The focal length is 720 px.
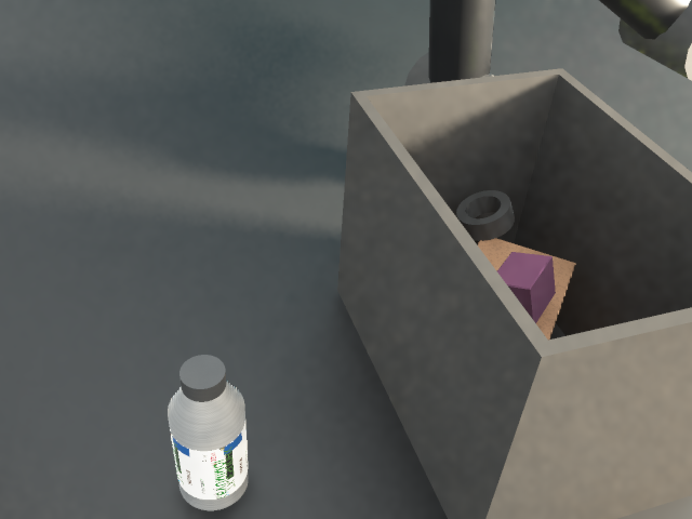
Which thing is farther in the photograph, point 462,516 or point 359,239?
point 359,239

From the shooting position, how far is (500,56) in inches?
46.57

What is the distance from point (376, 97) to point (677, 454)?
1.146 feet

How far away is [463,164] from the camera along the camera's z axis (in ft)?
2.180

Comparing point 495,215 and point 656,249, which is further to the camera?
point 495,215

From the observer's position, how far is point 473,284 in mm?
435

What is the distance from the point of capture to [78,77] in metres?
1.048

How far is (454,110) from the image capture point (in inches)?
24.48

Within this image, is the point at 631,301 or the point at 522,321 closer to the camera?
the point at 522,321

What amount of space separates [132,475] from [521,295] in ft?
1.077

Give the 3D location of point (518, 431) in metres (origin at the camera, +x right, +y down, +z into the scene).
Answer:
(0.099, 0.099, 0.416)

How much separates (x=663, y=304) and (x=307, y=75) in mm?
691

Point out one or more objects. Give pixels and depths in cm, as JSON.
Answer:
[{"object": "bottle", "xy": [209, 435], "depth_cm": 47.9}, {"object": "block", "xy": [530, 280], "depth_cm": 54.1}]

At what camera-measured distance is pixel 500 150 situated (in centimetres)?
66.9

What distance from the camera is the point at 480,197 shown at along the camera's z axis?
663 mm

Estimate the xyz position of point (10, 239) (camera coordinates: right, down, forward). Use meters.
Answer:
(-0.357, -0.021, 0.760)

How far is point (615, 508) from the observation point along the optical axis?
1.764ft

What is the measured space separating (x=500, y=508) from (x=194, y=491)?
21.7cm
